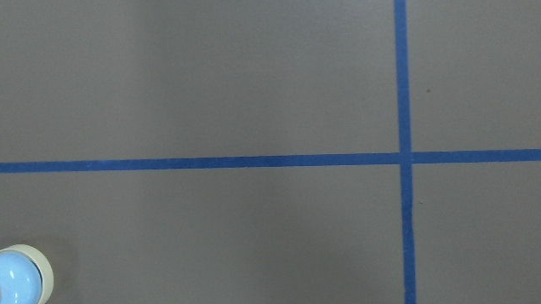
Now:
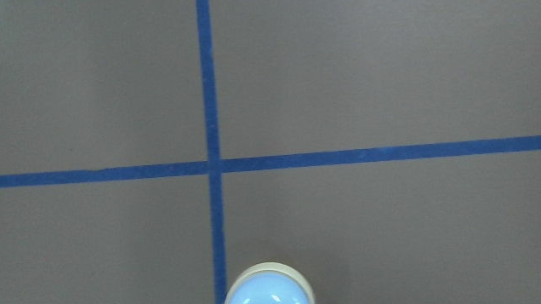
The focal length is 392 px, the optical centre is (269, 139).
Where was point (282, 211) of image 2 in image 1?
[110, 208]
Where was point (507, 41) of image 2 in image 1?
[301, 65]
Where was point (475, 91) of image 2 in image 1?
[273, 108]
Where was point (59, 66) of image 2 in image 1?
out of view
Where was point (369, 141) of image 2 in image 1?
[183, 149]
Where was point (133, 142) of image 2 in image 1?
out of view
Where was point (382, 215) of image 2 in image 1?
[193, 214]
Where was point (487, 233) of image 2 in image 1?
[280, 232]
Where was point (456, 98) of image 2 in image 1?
[257, 114]
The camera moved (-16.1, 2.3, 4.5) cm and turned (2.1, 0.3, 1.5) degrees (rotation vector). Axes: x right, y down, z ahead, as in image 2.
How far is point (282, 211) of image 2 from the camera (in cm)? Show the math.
Same point in image 1: (110, 208)
Lens distortion: small
With the camera's turn undone = (110, 208) rotated by (-2.1, -0.3, -1.5) degrees = (108, 227)
Shift in x = 108 - 282 = -174 px
Pixels from centre = 108 - 269 = -161 px
Depth = (focal length * move right - pixels from centre * move ahead) / shift = (392 * (-16.1) - (-161) * 4.5) / (-174) = (-6311.2 - (-724.5)) / (-174) = -5586.7 / (-174) = 32.1 cm
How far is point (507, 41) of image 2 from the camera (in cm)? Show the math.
Same point in image 1: (301, 65)
Lens distortion: small
With the camera's turn undone = (301, 65) rotated by (-2.1, -0.3, -1.5) degrees = (297, 79)
Shift in x = 297 - 507 = -210 px
Pixels from centre = 297 - 269 = 28 px
Depth = (focal length * move right - pixels from centre * move ahead) / shift = (392 * (-16.1) - 28 * 4.5) / (-210) = (-6311.2 - 126) / (-210) = -6437.2 / (-210) = 30.7 cm
